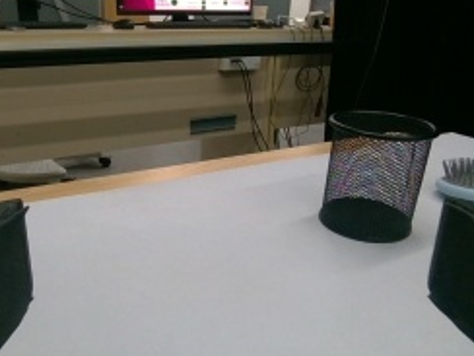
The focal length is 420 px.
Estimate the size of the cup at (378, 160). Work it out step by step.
Actual span ≈ 12.3 cm
Edge pixels: (370, 242), (383, 114)
Span in the image = sqrt((383 - 370)^2 + (242 - 114)^2) = 129 px
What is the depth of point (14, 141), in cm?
142.3
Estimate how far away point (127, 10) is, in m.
1.742
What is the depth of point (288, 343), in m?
0.256
